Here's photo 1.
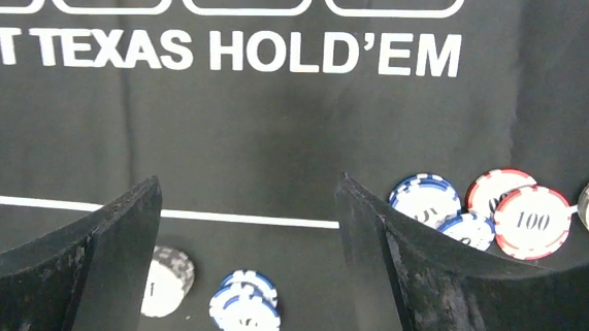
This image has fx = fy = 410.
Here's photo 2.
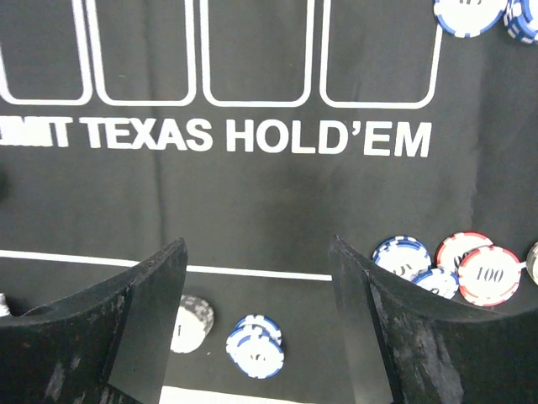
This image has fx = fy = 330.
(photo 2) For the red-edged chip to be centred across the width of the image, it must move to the left.
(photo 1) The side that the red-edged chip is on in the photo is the right.
